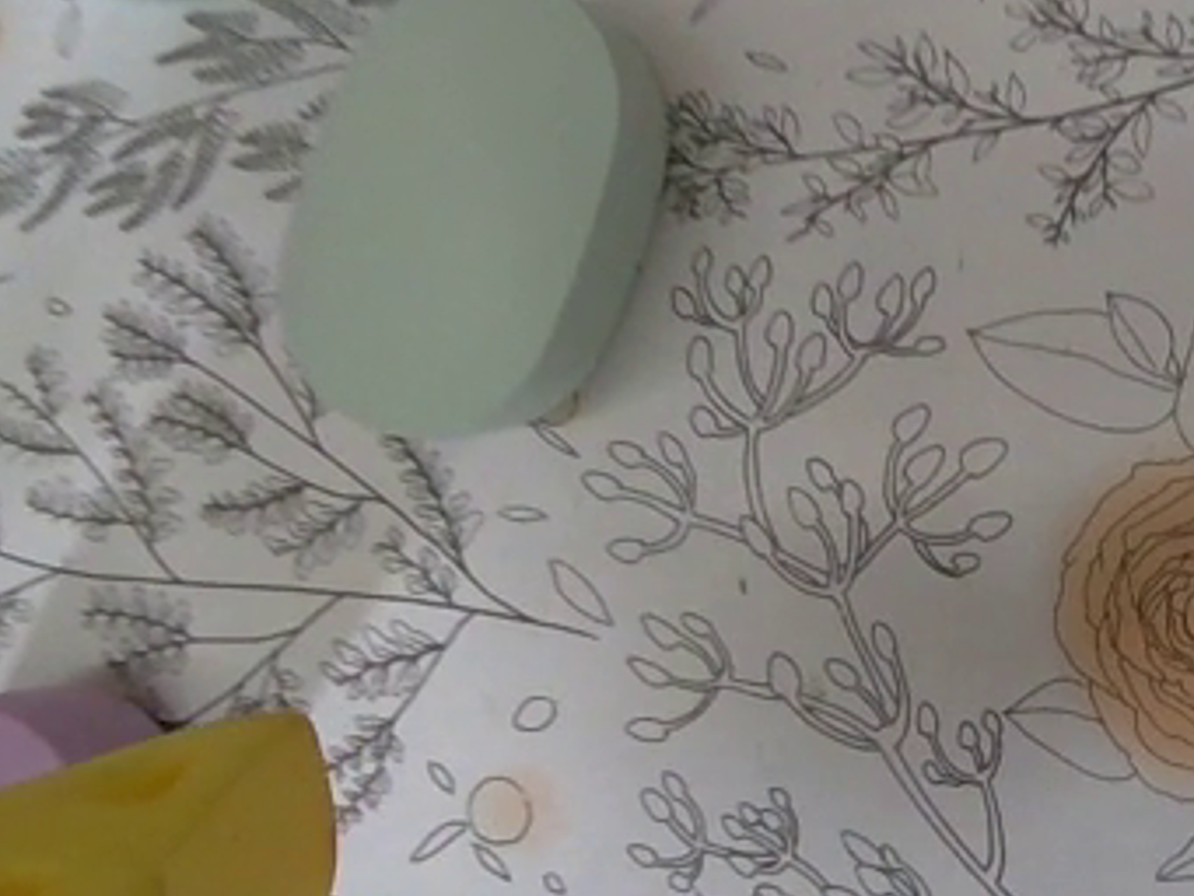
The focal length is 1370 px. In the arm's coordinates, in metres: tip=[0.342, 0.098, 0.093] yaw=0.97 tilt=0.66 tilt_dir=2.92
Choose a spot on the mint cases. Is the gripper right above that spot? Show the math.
Mint cases: pixel (474, 201)
Spot straight below the gripper: (962, 647)
Offset right in the picture ≈ -0.053 m
Offset up in the picture ≈ 0.054 m
Picture right, in the arm's axes = (cos(yaw), sin(yaw)) = (cos(0.97), sin(0.97)) = (0.565, 0.825)
Picture up, in the arm's axes = (-sin(yaw), cos(yaw)) = (-0.825, 0.565)
Move = offset right * picture right + offset up * picture up = -0.053 * (0.565, 0.825) + 0.054 * (-0.825, 0.565) = (-0.074, -0.013) m
Target = tip + move = (0.342, 0.098) + (-0.074, -0.013) = (0.268, 0.085) m
Length of the move = sqrt((-0.074)^2 + (-0.013)^2) = 0.075 m
Lined up (within 0.02 m)? 0.075 >= 0.02, so no
